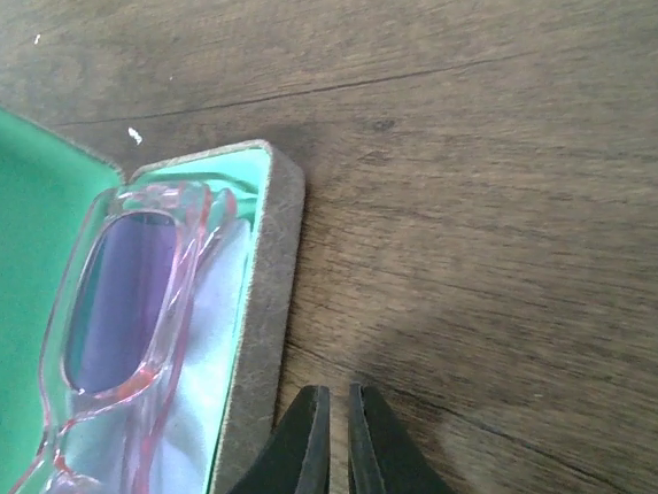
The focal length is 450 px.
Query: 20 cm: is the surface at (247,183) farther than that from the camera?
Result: no
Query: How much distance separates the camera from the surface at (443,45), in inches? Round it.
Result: 5 in, roughly.
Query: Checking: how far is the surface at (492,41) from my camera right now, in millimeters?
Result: I'd estimate 107 mm.
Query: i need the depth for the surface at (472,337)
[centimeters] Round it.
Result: It's roughly 9 cm from the lens.
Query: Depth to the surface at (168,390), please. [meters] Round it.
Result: About 0.13 m from the camera.
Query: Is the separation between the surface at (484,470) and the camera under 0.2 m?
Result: yes
